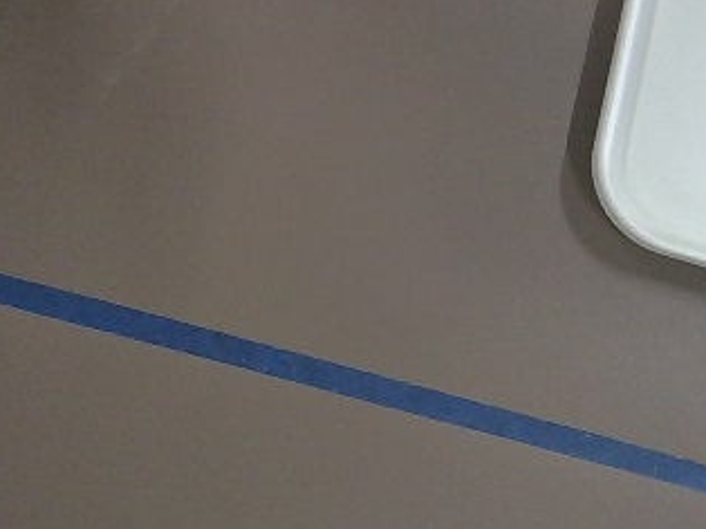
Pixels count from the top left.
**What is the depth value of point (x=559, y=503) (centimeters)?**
35.9

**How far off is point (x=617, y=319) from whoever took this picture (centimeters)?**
37.6

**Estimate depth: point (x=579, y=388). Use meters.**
0.368

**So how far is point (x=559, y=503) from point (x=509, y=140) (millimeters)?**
132

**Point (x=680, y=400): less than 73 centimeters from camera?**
Yep

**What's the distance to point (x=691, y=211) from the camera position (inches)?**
15.2

